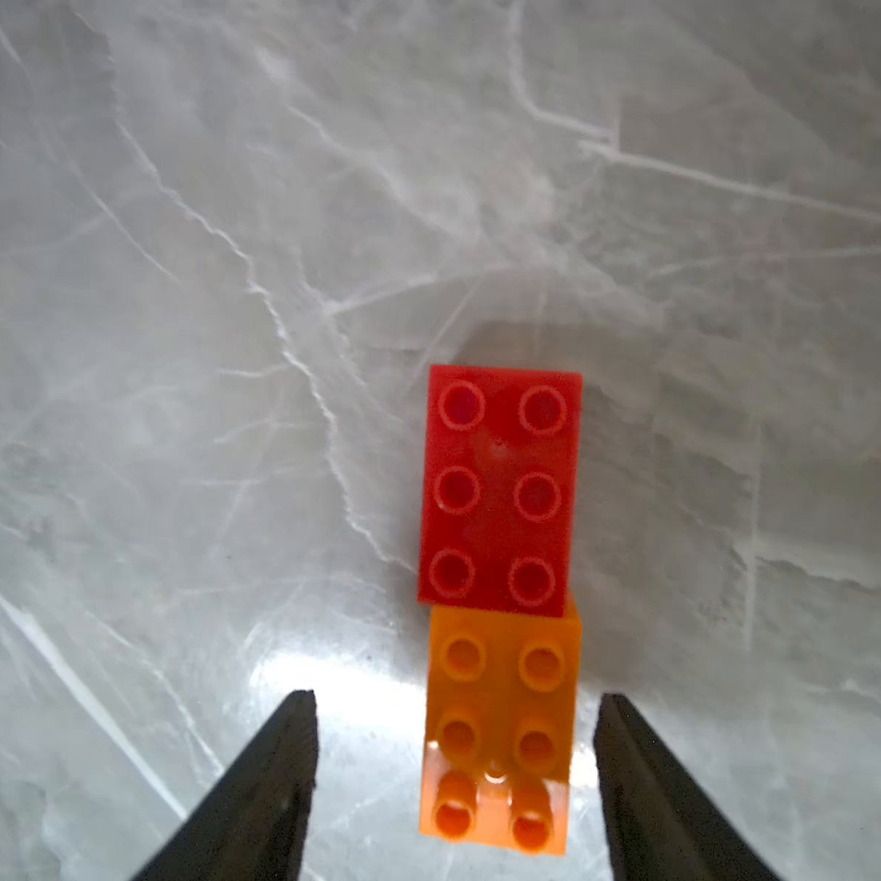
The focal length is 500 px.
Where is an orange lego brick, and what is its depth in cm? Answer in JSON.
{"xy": [501, 683], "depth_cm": 10.4}
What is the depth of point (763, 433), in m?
0.116
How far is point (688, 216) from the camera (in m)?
0.116
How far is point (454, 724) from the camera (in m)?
0.106
